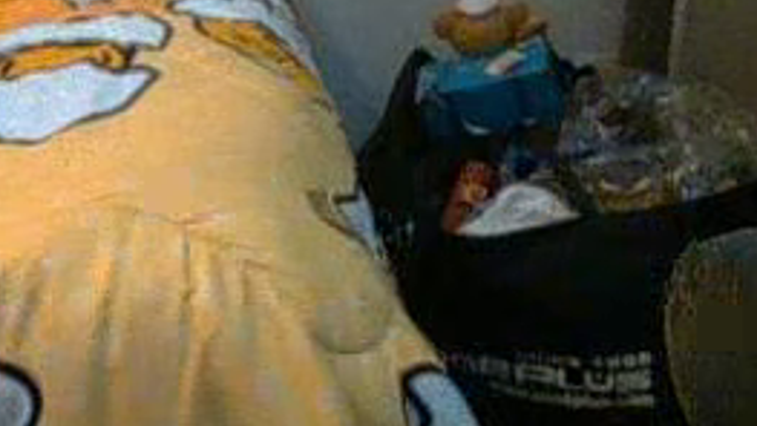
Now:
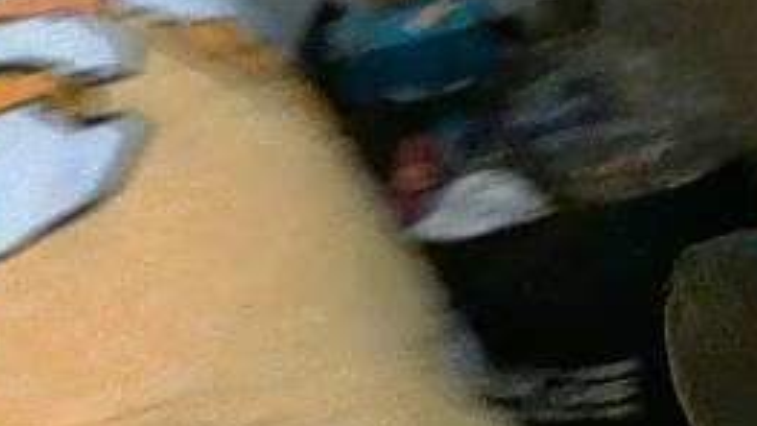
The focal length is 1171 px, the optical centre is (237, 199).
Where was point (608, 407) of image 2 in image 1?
[632, 396]
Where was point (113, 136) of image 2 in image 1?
[141, 78]
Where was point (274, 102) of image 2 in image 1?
[270, 68]
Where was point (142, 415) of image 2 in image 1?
[108, 204]
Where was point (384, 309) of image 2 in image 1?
[289, 170]
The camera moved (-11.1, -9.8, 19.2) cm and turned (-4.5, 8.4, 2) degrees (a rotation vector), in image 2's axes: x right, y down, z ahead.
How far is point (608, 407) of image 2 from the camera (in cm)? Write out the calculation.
Same point in image 1: (632, 396)
Lens distortion: small
With the camera's turn undone = (632, 396) rotated by (4.5, -8.4, -2) degrees = (450, 286)
Parallax in x = 450 - 608 = -158 px
Pixels from centre = 450 - 237 = 213 px
Depth = (focal length × move right - pixels from centre × move ahead) / parallax = (1171 × (-11.1) - 213 × 19.2) / (-158) = (-12998.1 - 4089.6) / (-158) = -17087.7 / (-158) = 108.2 cm
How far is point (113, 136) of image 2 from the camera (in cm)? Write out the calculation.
Same point in image 1: (141, 78)
Lens distortion: small
With the camera's turn undone = (141, 78) rotated by (4.5, -8.4, -2) degrees = (-43, -13)
Parallax in x = -43 - 113 = -156 px
Pixels from centre = -43 - 237 = -280 px
Depth = (focal length × move right - pixels from centre × move ahead) / parallax = (1171 × (-11.1) - (-280) × 19.2) / (-156) = (-12998.1 - (-5376)) / (-156) = -7622.1 / (-156) = 48.9 cm
